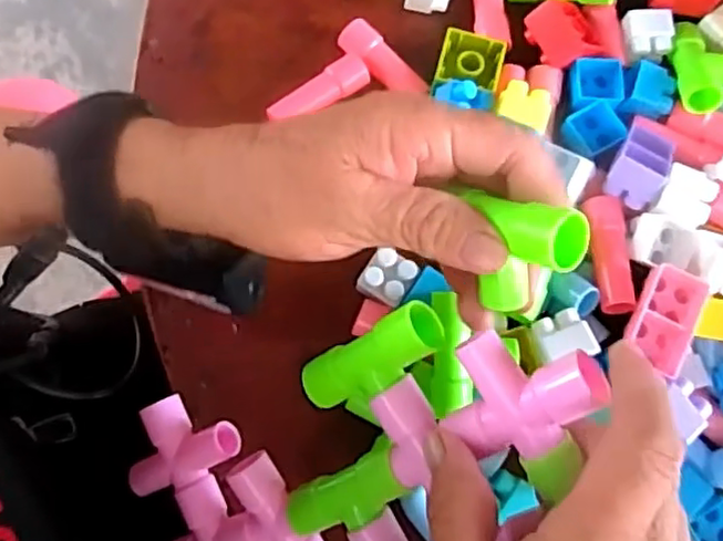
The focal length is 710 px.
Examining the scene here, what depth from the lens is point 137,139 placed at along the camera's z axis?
0.244m

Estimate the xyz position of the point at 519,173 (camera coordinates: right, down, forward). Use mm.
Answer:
(52, -32, 229)

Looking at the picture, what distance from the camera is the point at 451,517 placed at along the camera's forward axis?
22.2cm

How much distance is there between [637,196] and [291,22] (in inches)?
8.11

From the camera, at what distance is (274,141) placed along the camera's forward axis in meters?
0.231

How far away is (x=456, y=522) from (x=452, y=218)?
9.3 centimetres

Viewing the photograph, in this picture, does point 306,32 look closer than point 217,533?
No

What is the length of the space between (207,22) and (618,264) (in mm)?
251

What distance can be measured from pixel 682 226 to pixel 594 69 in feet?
0.323

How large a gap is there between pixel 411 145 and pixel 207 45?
8.22 inches

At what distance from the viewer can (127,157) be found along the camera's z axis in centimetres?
23.9

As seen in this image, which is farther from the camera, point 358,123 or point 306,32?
point 306,32

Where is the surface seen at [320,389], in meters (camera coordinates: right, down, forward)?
(-0.015, 0.044, 0.273)

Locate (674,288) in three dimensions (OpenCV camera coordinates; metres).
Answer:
(0.146, 0.007, 0.331)

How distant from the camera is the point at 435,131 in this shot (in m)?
0.221

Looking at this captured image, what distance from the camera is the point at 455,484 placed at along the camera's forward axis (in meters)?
0.228

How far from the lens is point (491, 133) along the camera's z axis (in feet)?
0.730

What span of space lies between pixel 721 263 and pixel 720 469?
0.304ft

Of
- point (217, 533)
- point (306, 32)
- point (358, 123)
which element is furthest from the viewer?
point (306, 32)

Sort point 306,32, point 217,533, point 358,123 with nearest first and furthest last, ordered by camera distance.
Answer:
point 358,123 → point 217,533 → point 306,32

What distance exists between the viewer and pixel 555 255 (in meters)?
0.217

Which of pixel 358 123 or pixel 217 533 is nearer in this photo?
pixel 358 123

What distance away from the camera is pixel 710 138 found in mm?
361
